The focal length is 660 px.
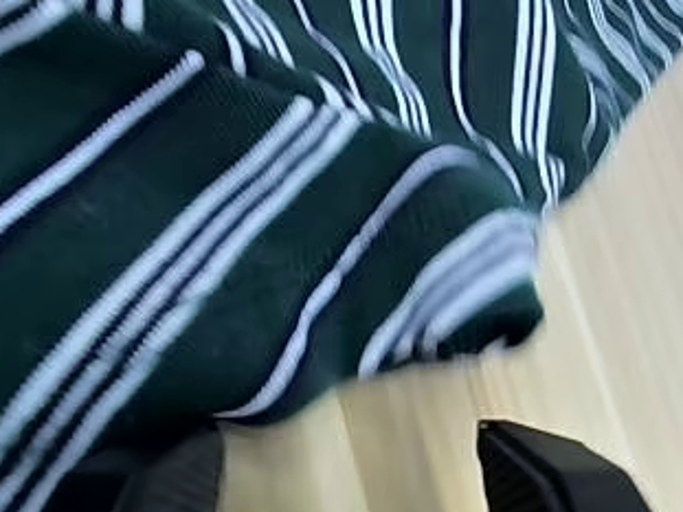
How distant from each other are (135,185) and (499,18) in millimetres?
118

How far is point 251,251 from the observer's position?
10.5 cm

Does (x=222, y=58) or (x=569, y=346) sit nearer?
(x=222, y=58)

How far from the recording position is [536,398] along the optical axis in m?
0.143

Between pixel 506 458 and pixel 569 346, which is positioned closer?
pixel 506 458

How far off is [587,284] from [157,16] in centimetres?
12.4

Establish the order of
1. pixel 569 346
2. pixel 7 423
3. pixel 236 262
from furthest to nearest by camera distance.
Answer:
1. pixel 569 346
2. pixel 236 262
3. pixel 7 423

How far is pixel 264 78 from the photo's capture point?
114 mm

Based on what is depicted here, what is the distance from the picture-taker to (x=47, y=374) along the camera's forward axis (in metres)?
0.082

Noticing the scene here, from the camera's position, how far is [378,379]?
11.7 centimetres

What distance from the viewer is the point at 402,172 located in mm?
126

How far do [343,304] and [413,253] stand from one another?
0.019 meters

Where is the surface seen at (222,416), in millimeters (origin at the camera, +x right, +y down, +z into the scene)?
(-18, 24, 98)

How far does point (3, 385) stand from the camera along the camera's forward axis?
7.9 centimetres

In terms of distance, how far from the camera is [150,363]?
3.58 inches

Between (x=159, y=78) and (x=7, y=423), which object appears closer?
(x=7, y=423)

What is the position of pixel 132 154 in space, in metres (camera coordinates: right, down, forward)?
(-0.030, -0.014, 0.099)

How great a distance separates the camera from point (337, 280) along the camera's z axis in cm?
11.4

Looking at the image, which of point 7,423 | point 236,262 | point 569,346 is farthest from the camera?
point 569,346

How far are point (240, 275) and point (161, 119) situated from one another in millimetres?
25

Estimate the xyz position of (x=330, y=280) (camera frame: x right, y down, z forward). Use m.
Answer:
(-0.002, 0.004, 0.113)

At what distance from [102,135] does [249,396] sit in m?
0.042

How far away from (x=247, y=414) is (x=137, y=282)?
0.025 metres
